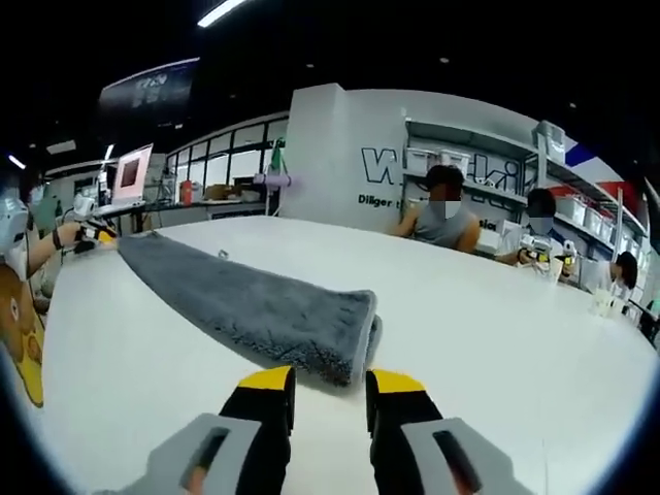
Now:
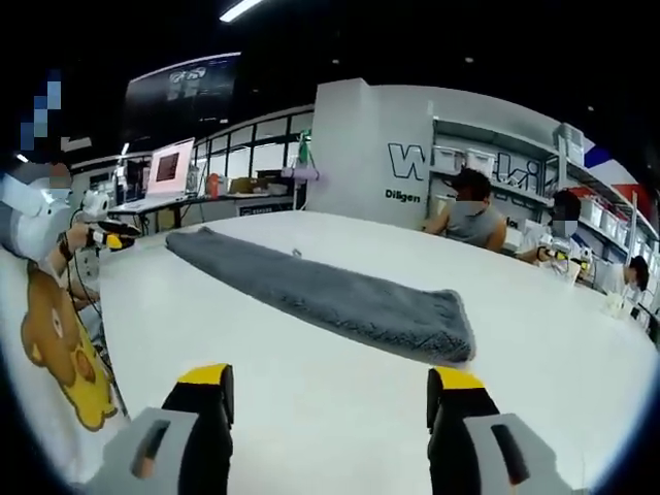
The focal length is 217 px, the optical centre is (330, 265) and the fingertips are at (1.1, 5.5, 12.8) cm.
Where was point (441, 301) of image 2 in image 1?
[352, 304]
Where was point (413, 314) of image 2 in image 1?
[297, 317]
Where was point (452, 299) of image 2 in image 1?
[365, 301]
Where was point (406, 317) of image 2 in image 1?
[286, 321]
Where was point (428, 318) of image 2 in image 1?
[315, 324]
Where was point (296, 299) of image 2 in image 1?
[186, 298]
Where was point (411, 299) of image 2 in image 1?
[313, 301]
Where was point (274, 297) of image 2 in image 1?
[172, 296]
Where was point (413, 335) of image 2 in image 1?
[275, 343]
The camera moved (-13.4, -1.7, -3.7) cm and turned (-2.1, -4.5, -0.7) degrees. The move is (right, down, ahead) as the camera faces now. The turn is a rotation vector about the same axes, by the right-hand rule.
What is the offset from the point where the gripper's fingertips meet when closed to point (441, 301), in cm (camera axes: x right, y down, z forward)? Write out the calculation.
In image 1: (352, 304)
Lens distortion: too large to triangulate
Depth ≈ 32.0 cm
Right of the camera ≈ 18.2 cm
Down from the camera ≈ 5.9 cm
From the fingertips = (right, down, depth) - fingertips = (18.2, 5.9, 32.0) - (1.1, 5.5, 12.8) = (17.1, 0.4, 19.2) cm
Would the fingertips close on that exact spot? no
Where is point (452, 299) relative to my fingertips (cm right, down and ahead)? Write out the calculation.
In image 1: (365, 301)
Lens distortion: too large to triangulate
Depth ≈ 31.3 cm
Right of the camera ≈ 19.8 cm
Down from the camera ≈ 5.5 cm
From the fingertips = (right, down, depth) - fingertips = (19.8, 5.5, 31.3) - (1.1, 5.5, 12.8) = (18.7, 0.0, 18.5) cm
Would the fingertips close on that exact spot? no
